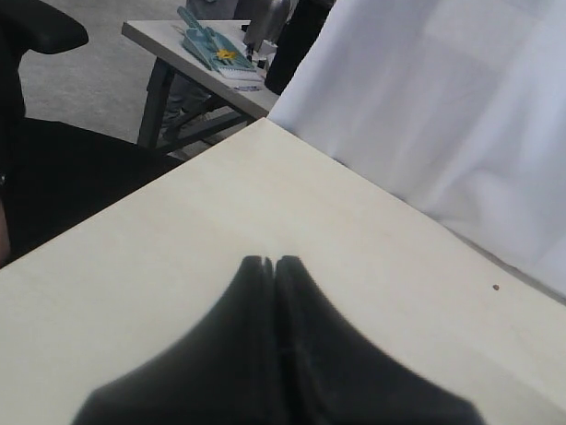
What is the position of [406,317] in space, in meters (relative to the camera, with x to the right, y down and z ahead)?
(0.128, 0.108, 0.480)

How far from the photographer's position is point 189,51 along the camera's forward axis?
88.7 centimetres

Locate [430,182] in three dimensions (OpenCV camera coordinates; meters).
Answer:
(0.220, -0.045, 0.684)

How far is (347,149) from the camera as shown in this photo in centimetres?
72.4

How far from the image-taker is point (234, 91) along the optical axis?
0.83 metres

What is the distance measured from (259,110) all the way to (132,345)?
1.914 ft

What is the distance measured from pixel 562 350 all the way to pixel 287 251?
36.1 cm

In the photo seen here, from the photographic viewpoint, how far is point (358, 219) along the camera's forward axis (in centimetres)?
60.1

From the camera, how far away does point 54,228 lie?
42.9 cm

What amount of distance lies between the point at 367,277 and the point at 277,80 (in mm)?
531

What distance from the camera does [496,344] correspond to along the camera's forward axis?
0.51m

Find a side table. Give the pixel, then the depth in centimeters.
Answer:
(155, 32), 88.3 centimeters

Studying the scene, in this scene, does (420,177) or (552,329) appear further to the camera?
(420,177)

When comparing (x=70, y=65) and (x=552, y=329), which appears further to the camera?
(x=70, y=65)

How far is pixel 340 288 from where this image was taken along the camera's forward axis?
0.47m

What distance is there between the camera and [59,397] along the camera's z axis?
10.69 inches

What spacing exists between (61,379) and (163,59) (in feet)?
2.35

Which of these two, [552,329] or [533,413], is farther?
[552,329]
